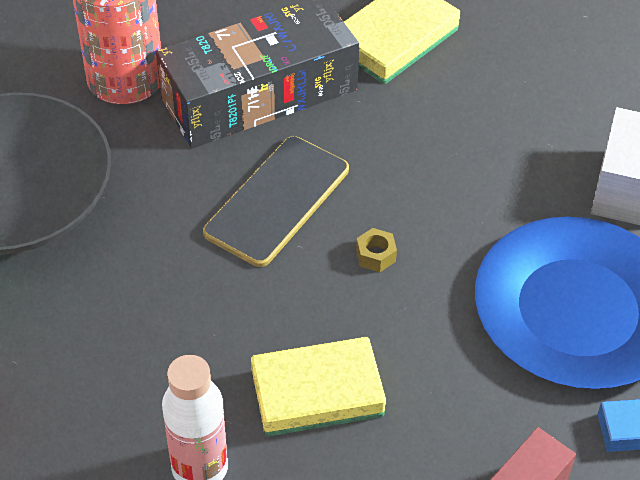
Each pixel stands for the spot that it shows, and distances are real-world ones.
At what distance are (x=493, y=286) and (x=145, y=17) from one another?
39.8 cm

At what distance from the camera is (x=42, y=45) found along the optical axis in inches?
53.64

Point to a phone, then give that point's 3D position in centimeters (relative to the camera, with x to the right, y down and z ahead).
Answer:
(275,201), at (-4.0, -3.5, 122.8)

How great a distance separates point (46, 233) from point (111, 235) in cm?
5.7

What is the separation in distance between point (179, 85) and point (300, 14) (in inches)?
5.75

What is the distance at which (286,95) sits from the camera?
1.284m

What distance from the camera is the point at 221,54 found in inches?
49.81

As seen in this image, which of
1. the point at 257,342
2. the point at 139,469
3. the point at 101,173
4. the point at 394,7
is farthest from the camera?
the point at 394,7

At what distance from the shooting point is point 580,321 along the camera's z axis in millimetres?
1154

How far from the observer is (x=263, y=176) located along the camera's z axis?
124.6 cm

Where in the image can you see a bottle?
(194, 421)

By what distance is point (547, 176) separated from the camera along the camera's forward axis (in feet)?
4.138

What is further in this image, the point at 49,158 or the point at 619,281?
the point at 49,158

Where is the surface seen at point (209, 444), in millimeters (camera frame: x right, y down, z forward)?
(-82, 151, 1006)

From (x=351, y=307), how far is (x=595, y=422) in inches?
8.87

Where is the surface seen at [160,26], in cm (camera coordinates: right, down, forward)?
(-16.2, -21.7, 138.2)

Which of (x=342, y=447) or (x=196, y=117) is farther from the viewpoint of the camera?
(x=196, y=117)

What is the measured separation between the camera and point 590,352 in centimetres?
113.4

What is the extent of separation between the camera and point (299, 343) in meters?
1.142
